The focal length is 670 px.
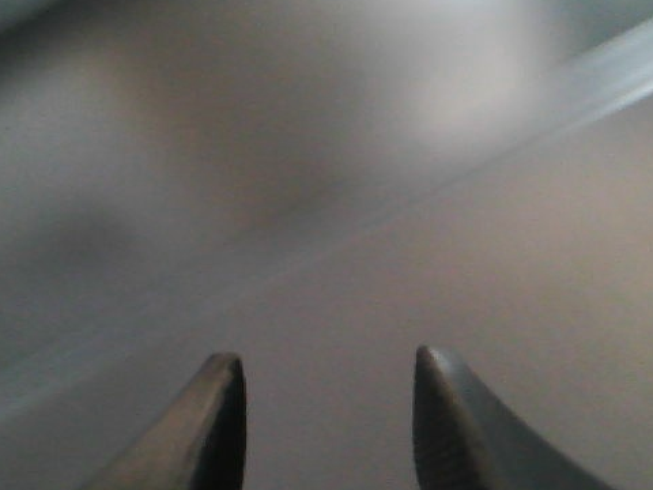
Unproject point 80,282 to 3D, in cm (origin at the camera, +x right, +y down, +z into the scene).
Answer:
(-16.8, 2.5, 46.2)

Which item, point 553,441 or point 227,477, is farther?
point 553,441

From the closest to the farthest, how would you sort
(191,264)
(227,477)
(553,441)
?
(227,477)
(553,441)
(191,264)

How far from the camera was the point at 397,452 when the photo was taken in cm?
39.1

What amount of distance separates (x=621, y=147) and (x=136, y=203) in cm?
32.2

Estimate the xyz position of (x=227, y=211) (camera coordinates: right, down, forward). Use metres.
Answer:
(-0.066, -0.022, 0.448)

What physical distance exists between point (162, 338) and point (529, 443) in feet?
1.204

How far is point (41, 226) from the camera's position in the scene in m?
0.502

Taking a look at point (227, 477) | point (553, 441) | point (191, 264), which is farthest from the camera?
point (191, 264)

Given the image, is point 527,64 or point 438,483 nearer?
point 438,483

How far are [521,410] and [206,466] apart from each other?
32.9 centimetres

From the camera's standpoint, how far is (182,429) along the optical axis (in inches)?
3.48

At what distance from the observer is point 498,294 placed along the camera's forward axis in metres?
0.422

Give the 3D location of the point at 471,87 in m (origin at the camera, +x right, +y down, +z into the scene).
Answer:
(0.094, -0.103, 0.434)

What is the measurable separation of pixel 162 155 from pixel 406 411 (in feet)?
0.819

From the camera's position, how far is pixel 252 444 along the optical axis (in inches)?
16.19

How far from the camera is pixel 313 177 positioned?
0.445m

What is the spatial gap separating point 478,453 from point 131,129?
0.480 m

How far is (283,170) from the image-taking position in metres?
0.449

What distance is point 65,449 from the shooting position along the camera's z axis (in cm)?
42.9

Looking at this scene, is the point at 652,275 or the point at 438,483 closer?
the point at 438,483

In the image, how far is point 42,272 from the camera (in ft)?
1.575
